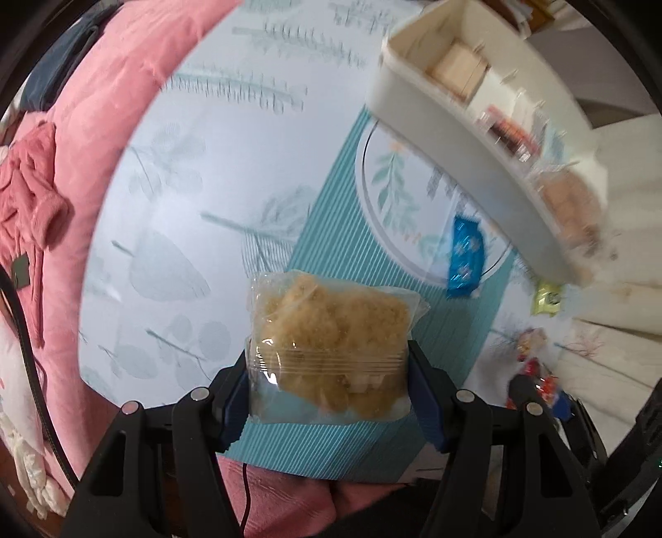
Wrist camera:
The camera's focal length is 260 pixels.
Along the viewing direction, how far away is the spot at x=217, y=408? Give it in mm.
about 69 millimeters

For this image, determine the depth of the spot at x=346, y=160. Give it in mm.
about 191 millimeters

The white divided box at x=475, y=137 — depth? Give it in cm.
about 13.1 centimeters

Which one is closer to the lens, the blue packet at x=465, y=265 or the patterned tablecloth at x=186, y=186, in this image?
the patterned tablecloth

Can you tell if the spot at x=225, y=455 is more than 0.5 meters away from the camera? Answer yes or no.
no

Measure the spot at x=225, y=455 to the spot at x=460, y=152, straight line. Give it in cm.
about 33.9 centimeters

